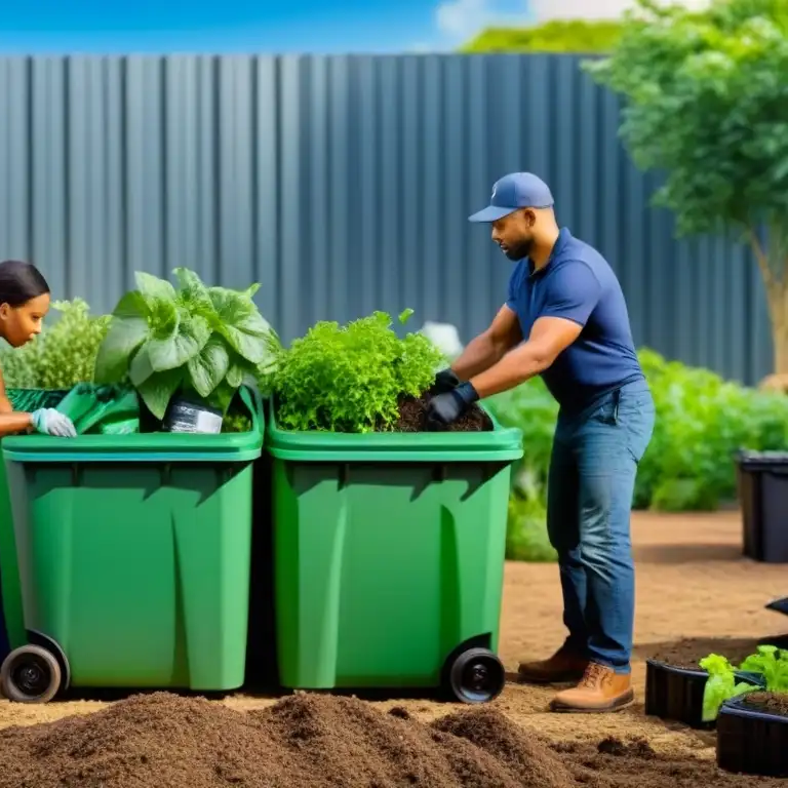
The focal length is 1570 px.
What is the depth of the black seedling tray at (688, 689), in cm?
508.6
